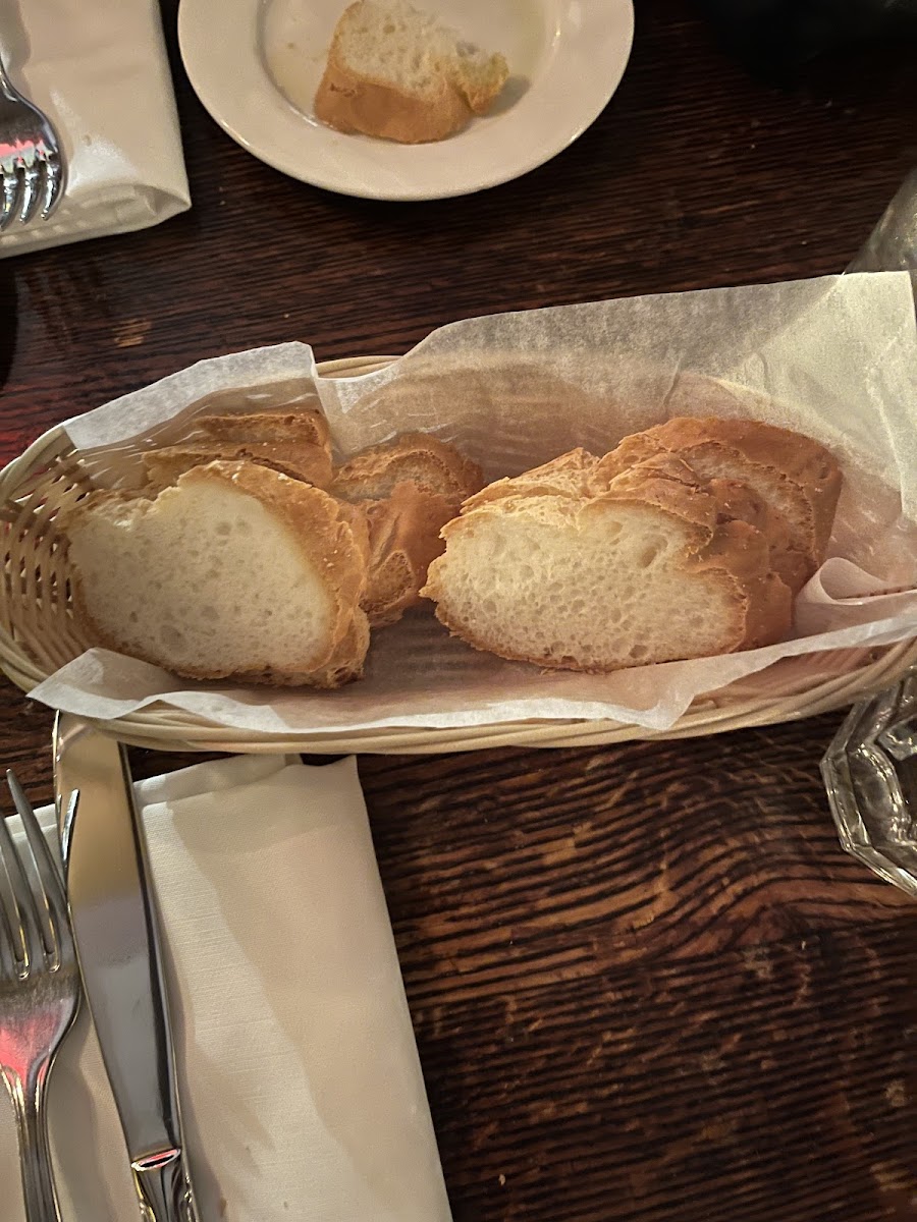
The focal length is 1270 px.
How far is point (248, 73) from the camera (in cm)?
46.7
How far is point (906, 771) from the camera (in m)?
0.402
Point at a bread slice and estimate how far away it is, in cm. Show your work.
Position in the image: (607, 576)
Opposite edges: (428, 576), (776, 576)
Apparent size = 776 - 428 = 348 px
Physical size ≈ 10.8 cm
Distance = focal length · physical size / apparent size = 1270 · 10.8 / 348 = 39.4 cm
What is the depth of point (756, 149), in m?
0.492
